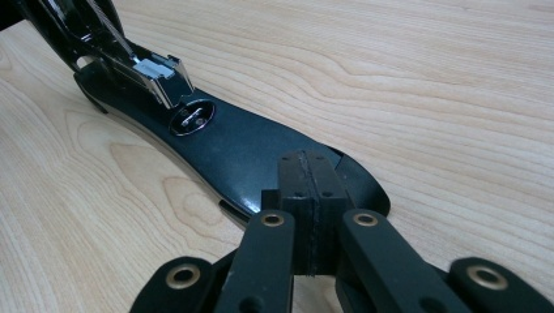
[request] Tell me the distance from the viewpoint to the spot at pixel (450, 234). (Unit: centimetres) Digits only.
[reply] 11
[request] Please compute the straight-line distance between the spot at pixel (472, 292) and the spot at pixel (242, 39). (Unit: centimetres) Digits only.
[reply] 23
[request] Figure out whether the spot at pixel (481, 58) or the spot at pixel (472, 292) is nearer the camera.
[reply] spot at pixel (472, 292)
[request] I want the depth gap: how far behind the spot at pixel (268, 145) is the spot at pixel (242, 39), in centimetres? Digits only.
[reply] 10
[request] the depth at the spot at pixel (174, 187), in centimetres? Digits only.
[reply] 15
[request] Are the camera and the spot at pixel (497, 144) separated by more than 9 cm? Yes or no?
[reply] yes
